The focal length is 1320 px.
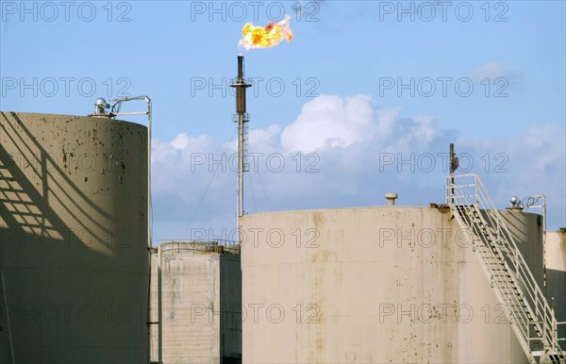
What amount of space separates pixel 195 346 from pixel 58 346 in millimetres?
27219

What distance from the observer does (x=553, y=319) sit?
104ft

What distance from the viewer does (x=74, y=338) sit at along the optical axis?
104 feet

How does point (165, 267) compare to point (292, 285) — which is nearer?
point (292, 285)

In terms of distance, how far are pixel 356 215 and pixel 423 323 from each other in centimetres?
321

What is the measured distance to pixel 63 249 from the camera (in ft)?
104

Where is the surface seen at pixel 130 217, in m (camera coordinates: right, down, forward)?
(-3.86, 0.90, 33.38)

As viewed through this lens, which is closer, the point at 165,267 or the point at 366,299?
the point at 366,299

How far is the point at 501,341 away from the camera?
33.5m

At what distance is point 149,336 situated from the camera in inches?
1368

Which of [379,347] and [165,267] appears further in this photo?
[165,267]

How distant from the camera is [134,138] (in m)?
33.7

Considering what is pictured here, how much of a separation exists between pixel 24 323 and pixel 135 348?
3.45 meters

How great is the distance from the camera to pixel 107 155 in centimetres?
3262

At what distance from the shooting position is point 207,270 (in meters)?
59.3

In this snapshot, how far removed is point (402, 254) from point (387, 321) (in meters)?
1.71

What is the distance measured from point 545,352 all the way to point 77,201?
467 inches

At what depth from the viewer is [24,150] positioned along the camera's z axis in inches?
1239

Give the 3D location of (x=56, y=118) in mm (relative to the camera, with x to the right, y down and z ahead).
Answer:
(-5479, -1538, 31812)

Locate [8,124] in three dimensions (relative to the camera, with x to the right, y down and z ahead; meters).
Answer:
(-6.58, -1.36, 31.50)

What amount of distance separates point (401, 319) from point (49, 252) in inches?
346
